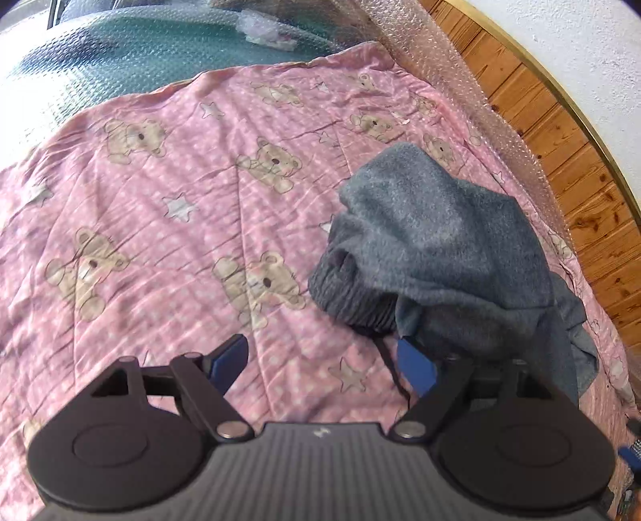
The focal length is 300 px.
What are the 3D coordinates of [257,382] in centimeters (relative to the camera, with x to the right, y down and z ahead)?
(-4.3, 7.2, 18.2)

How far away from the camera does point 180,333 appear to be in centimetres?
17.3

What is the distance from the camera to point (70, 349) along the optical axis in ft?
0.439

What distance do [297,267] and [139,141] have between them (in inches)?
7.33

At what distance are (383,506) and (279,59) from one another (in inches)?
20.60

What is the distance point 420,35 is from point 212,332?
1.565ft

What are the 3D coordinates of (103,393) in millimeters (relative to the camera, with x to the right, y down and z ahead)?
(-67, 38, 68)

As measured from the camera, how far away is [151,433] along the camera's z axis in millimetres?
52

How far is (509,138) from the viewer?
1.320 ft

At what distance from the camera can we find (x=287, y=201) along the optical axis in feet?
0.840

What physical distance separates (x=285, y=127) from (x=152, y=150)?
147 mm

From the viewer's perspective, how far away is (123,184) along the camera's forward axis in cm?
19.4

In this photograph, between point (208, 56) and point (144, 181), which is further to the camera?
point (208, 56)

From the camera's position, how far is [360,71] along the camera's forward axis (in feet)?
1.465

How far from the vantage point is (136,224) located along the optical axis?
188 millimetres

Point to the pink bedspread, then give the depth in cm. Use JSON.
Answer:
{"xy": [168, 209], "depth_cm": 20.5}

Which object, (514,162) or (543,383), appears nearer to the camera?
(543,383)

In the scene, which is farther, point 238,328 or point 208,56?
point 208,56

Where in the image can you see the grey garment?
(437, 245)
